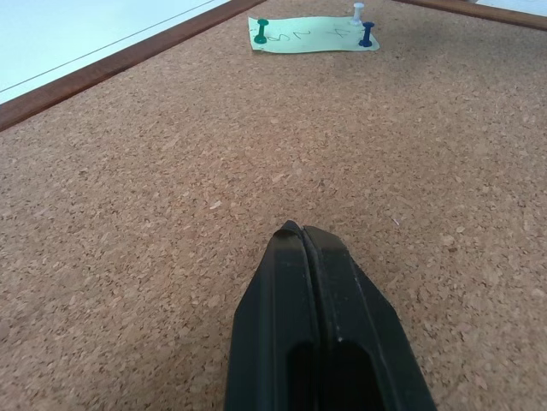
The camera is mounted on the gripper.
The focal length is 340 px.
How far would I have to move to get from the blue pushpin at (367, 32) to the green pushpin at (261, 32) in a straight line?
(a) 0.065 m
(b) 0.040 m
a
Need depth of the white pushpin at (358, 13) from the camera.
(a) 0.532 m
(b) 0.138 m
(c) 0.217 m
(d) 0.340 m
c
camera to the green pushpin at (261, 32) distance pls
(a) 0.304 m
(b) 0.212 m
(c) 0.437 m
(d) 0.629 m
b
Pick the nearer of the blue pushpin at (367, 32) and the spot at pixel (142, 278).
(a) the blue pushpin at (367, 32)
(b) the spot at pixel (142, 278)
b
